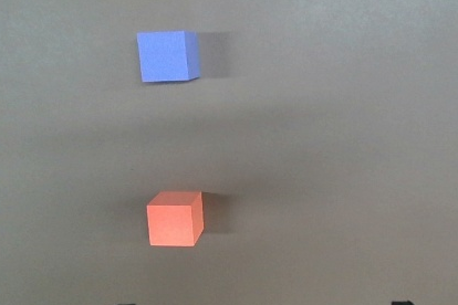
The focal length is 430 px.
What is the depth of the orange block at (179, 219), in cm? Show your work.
Physical span ≈ 7.8 cm
Opposite edges: (147, 219), (204, 219)
Apparent span = 204 - 147 = 57 px
Distance from the camera = focal length × physical span / apparent span = 430 × 7.8 / 57 = 58.8 cm
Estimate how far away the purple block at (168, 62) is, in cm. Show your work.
Physical span ≈ 6.1 cm
Opposite edges: (167, 31), (169, 81)
Apparent span = √((169 - 167)² + (81 - 31)²) = 50 px
Distance from the camera = focal length × physical span / apparent span = 430 × 6.1 / 50 = 52.5 cm
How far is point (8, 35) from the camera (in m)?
0.589
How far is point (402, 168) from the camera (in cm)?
61.7
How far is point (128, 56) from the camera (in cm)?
59.0
